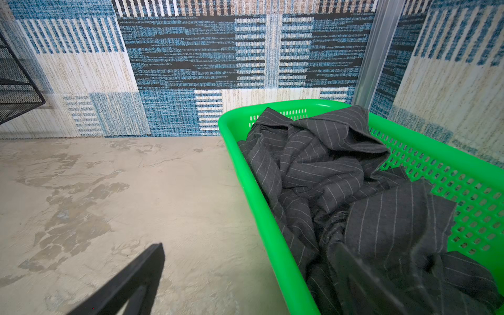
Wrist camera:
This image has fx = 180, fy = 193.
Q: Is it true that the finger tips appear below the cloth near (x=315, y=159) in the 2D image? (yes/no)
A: yes
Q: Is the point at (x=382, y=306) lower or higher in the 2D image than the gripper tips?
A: lower
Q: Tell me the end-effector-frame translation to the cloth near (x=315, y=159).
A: 9.8 centimetres right, 3.1 centimetres down and 16.1 centimetres forward
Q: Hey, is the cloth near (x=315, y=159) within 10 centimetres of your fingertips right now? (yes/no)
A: no
